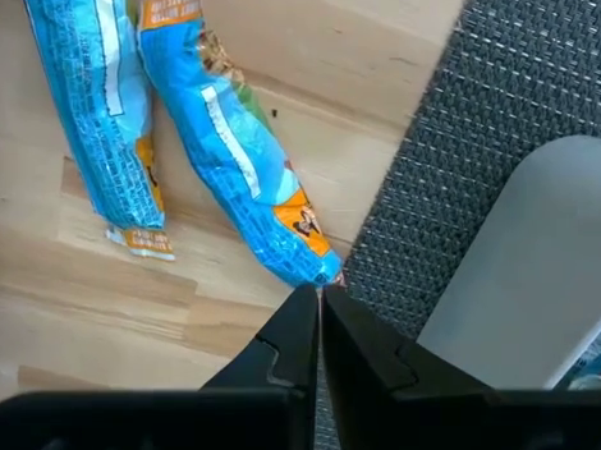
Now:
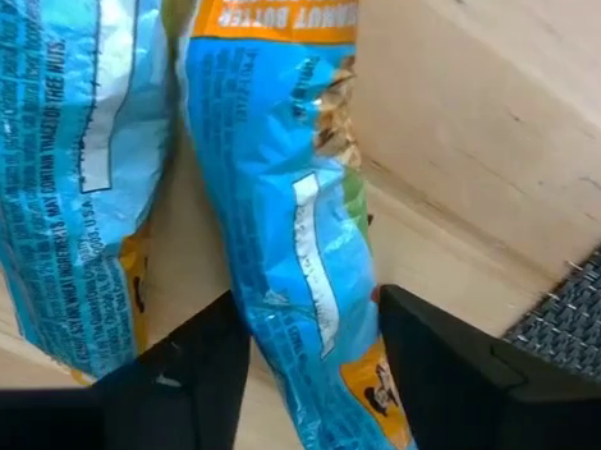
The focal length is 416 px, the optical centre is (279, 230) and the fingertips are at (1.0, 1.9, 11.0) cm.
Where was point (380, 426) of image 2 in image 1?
[305, 242]
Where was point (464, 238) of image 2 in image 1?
[338, 113]
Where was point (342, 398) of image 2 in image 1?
[275, 225]
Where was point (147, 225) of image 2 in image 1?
[151, 139]
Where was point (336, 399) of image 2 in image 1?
[271, 225]
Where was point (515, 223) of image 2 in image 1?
[365, 96]
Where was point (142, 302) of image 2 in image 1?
[155, 181]
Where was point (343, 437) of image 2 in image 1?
[281, 250]
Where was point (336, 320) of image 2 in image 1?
[254, 172]
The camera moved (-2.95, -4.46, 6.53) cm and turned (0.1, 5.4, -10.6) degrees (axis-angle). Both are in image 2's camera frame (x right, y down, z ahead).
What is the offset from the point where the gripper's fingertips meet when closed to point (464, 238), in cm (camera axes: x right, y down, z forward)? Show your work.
Same point in image 1: (338, 113)
Lens distortion: small
Without the rotation = (338, 113) rotated by (-0.1, -5.4, 10.6) degrees = (319, 124)
Disparity in x = 319 - 464 = -145 px
Pixels from centre = 319 - 279 = 40 px
Depth = (focal length * move right - pixels from centre * move ahead) / disparity = (416 * (-2.95) - 40 * 6.53) / (-145) = (-1227.2 - 261.2) / (-145) = -1488.4 / (-145) = 10.3 cm
Right of the camera = (x - centre x) * depth / focal length = (464 - 279) * 10.3 / 416 = 4.6 cm
Down from the camera = (y - centre y) * depth / focal length = (238 - 230) * 10.3 / 416 = 0.2 cm
From the fingertips = (right, down, depth) - fingertips = (4.6, 0.2, 10.3) - (1.0, 1.9, 11.0) = (3.6, -1.7, -0.7) cm
Would closing now pinch that exact spot? maybe
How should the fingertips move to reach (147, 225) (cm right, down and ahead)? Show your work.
Same point in image 1: (151, 139)
Lens distortion: small
Without the rotation = (151, 139) rotated by (-0.1, -5.4, 10.6) degrees = (127, 110)
Disparity in y = 110 - 225 = -115 px
Pixels from centre = 110 - 230 = -120 px
Depth = (focal length * move down - pixels from centre * move ahead) / disparity = (416 * (-4.46) - (-120) * 6.53) / (-115) = (-1855.36 - (-783.6)) / (-115) = -1071.76 / (-115) = 9.3 cm
Right of the camera = (x - centre x) * depth / focal length = (147 - 279) * 9.3 / 416 = -3.0 cm
Down from the camera = (y - centre y) * depth / focal length = (225 - 230) * 9.3 / 416 = -0.1 cm
From the fingertips = (right, down, depth) - fingertips = (-3.0, -0.1, 9.3) - (1.0, 1.9, 11.0) = (-4.0, -2.0, -1.7) cm
Would closing now pinch that exact spot? no
